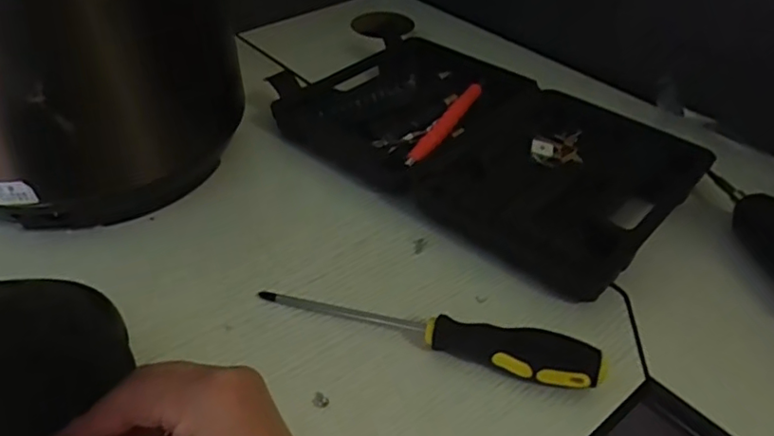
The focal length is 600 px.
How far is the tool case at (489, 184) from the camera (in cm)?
52.9
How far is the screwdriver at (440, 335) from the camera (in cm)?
38.1
